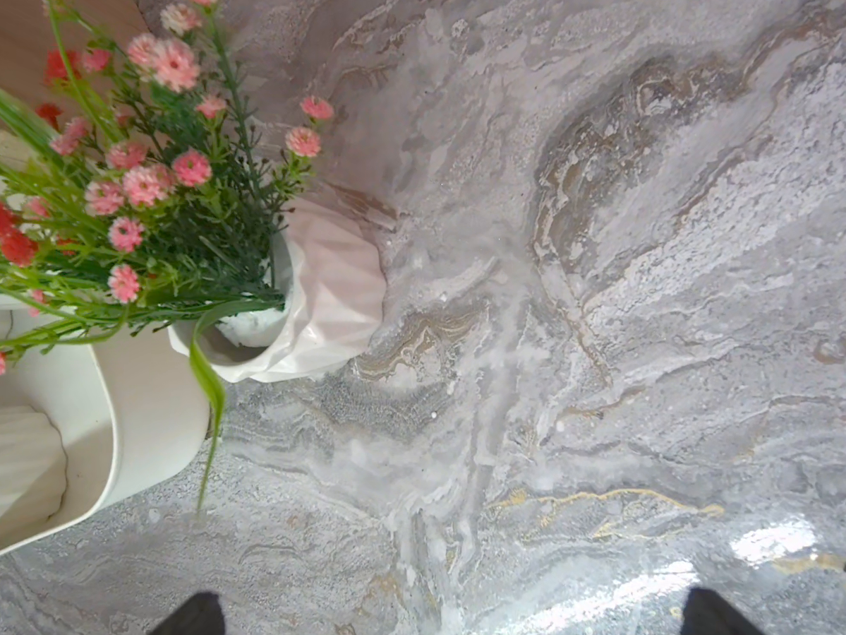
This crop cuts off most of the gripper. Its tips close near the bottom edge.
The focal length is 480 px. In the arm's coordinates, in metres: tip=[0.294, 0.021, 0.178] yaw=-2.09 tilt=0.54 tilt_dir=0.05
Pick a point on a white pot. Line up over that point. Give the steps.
White pot: at (301, 340)
Spot straight below the gripper: (546, 445)
Gap right in the image: about -0.102 m
Gap up in the image: about 0.052 m
Image right, in the arm's axes = (cos(yaw), sin(yaw)) = (cos(-2.09), sin(-2.09)) = (-0.496, -0.868)
Image up, in the arm's axes = (-sin(yaw), cos(yaw)) = (0.868, -0.496)
Move = gap right * image right + gap up * image up = -0.102 * (-0.496, -0.868) + 0.052 * (0.868, -0.496) = (0.096, 0.063) m
Goal = tip + move = (0.294, 0.021) + (0.096, 0.063) = (0.390, 0.084) m
Length of the move = sqrt(0.096^2 + 0.063^2) = 0.115 m
Lined up before moving (within 0.02 m)? 0.115 >= 0.02, so no
